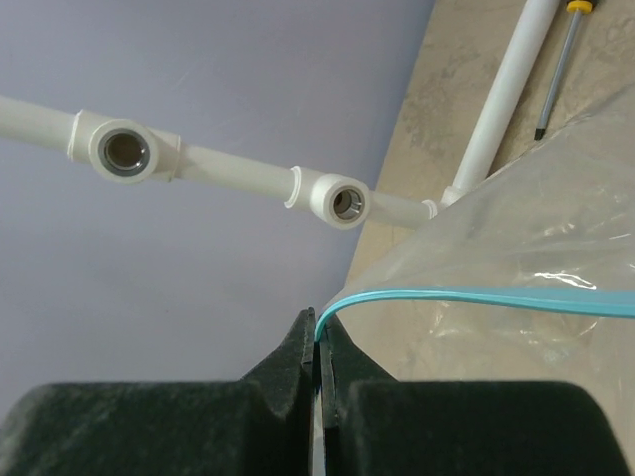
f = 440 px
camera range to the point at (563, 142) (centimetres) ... 32
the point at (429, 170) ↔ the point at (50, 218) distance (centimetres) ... 43
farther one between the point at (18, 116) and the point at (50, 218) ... point at (50, 218)
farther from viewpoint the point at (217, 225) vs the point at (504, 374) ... point at (217, 225)
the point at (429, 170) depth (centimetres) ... 48
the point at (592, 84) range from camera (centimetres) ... 32
